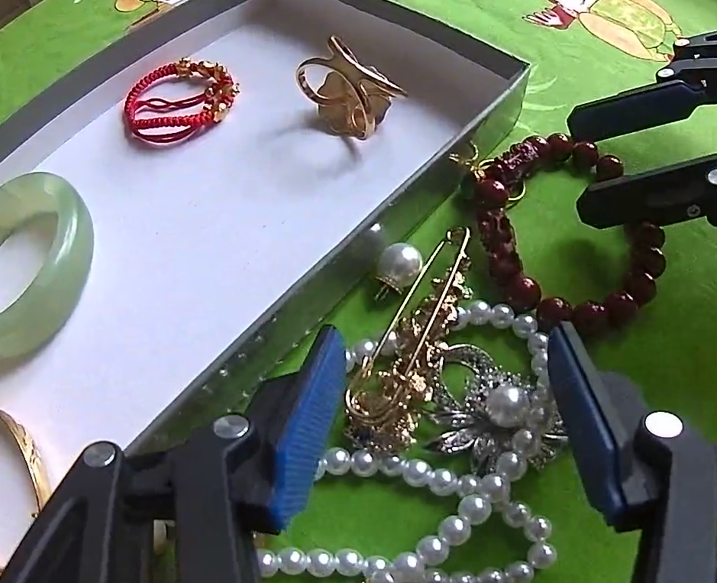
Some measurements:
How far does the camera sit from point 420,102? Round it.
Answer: ~0.19 meters
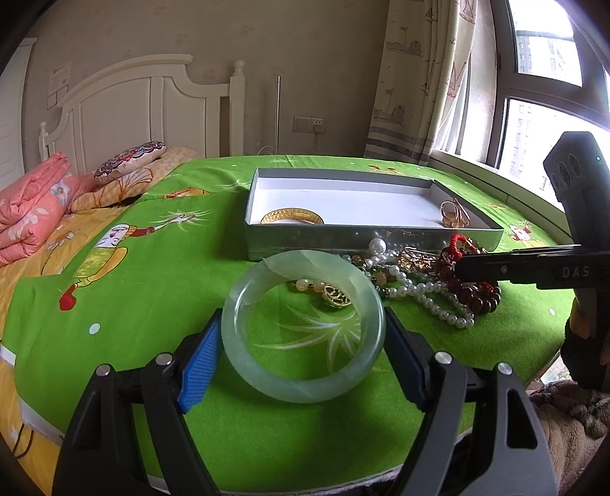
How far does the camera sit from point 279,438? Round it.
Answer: ~0.08 meters
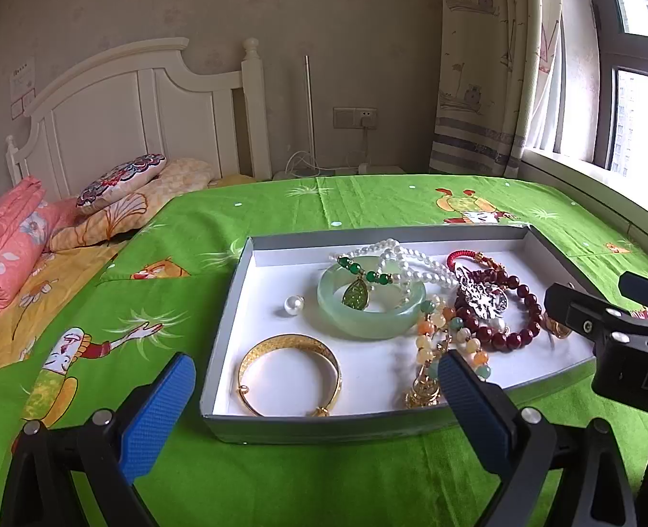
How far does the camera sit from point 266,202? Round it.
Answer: ~0.41 meters
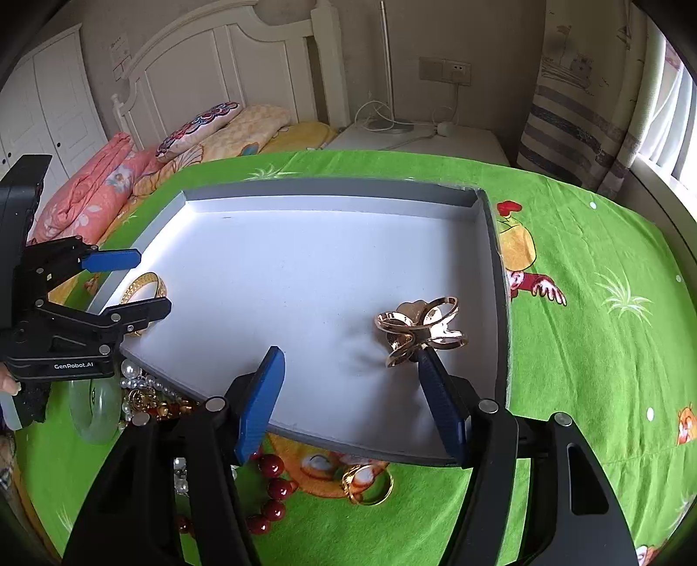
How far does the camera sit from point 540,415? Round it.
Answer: ~0.10 meters
